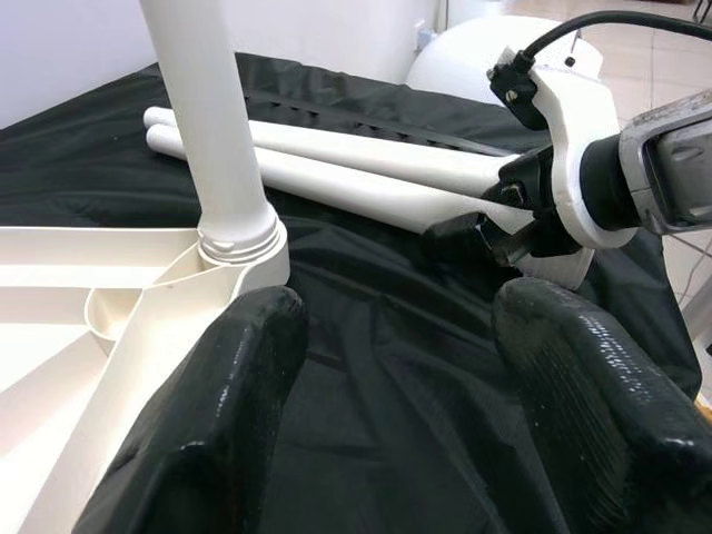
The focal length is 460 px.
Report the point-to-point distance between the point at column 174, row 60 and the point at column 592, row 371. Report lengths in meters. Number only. 0.22
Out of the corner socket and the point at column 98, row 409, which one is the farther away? corner socket
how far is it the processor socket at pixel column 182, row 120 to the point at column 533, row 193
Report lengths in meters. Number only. processor socket not visible
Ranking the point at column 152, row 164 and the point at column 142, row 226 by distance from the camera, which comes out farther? point at column 152, row 164
